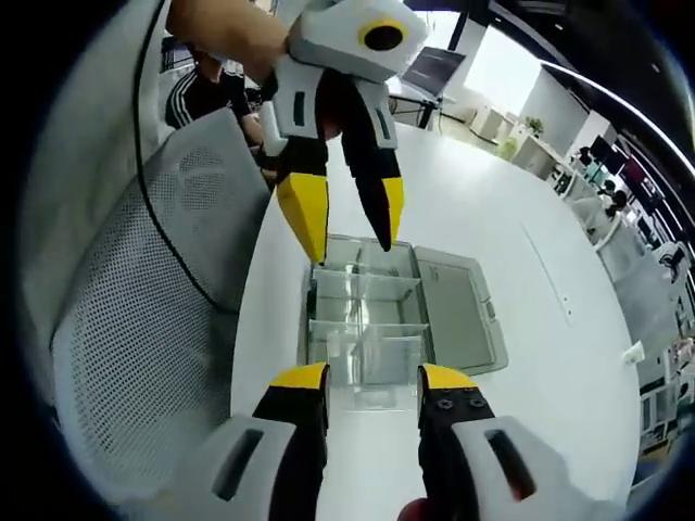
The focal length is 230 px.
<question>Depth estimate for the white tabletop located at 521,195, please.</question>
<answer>614 mm</answer>
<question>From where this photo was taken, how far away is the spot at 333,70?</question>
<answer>111 mm</answer>
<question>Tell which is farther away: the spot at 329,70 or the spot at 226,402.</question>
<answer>the spot at 226,402</answer>
